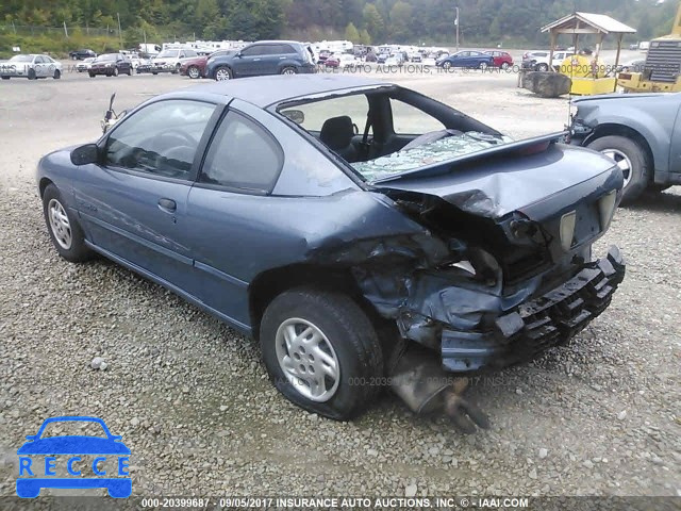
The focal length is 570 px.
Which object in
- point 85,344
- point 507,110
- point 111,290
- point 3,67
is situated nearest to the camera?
point 85,344

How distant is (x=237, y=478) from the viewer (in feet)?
8.31

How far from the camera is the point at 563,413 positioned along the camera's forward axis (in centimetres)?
291

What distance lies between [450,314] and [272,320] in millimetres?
957

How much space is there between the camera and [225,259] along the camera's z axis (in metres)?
3.07

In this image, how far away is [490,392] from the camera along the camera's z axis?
3094 mm

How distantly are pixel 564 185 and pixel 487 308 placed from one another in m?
0.73

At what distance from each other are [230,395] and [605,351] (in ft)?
7.40

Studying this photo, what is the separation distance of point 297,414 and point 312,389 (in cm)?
17

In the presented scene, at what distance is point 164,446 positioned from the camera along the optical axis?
2.72m

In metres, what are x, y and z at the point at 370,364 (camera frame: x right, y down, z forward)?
(0.14, 0.52, 2.68)

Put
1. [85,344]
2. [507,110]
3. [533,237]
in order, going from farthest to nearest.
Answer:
[507,110] → [85,344] → [533,237]

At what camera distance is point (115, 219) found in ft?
12.6

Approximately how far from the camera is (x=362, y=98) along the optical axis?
3824 mm

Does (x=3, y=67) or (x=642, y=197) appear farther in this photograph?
(x=3, y=67)

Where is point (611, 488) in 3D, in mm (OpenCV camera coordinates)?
(1165, 1000, 2439)

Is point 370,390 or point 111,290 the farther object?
point 111,290

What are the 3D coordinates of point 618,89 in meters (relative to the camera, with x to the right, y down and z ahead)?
(10.41, -6.19, 21.22)

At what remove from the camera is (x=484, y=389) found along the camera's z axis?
312 centimetres

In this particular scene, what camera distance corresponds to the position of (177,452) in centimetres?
268

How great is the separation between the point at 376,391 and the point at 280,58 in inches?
861

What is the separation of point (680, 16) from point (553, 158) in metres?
16.6

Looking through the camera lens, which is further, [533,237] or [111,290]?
[111,290]
